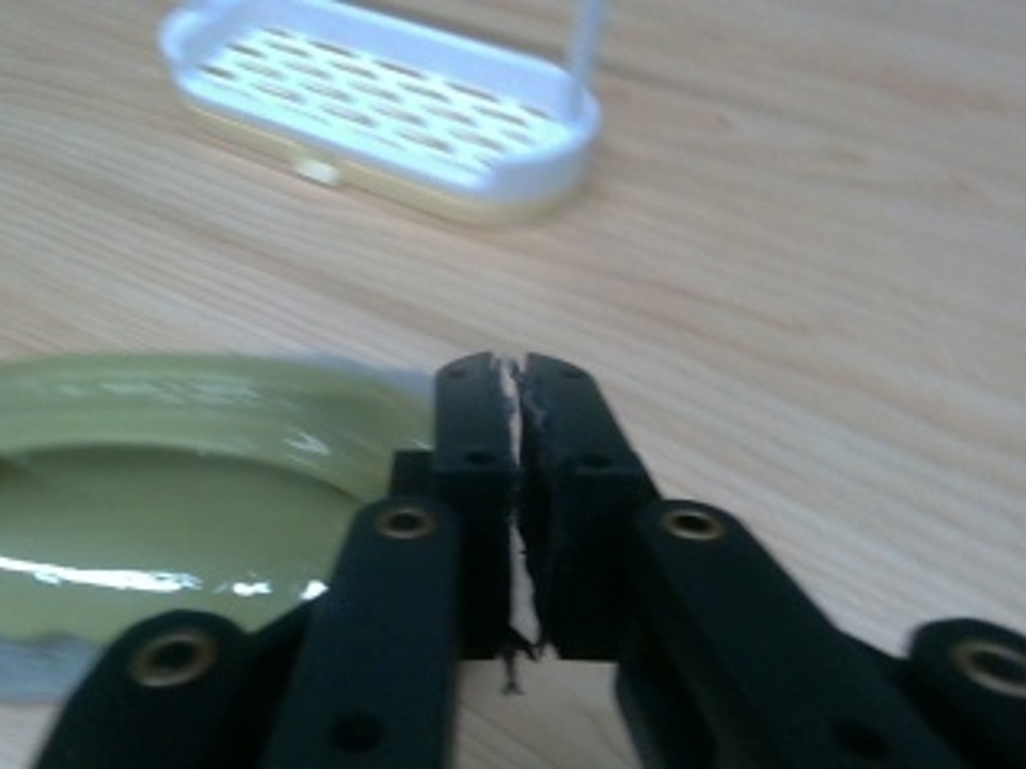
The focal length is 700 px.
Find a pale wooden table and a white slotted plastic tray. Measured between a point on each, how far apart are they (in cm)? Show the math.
Pale wooden table: pixel (883, 289), depth ≈ 21.7 cm
White slotted plastic tray: pixel (386, 104), depth ≈ 25.4 cm
Offset in the image plane ≈ 17.5 cm
Depth offset = 25.4 − 21.7 = 3.7 cm
Straight-line distance = √(offset in the image plane² + depth offset²) = √(17.5² + 3.7²) = 17.9 cm
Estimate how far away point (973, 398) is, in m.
0.19
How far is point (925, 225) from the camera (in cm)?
23.6
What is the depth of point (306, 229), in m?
0.23
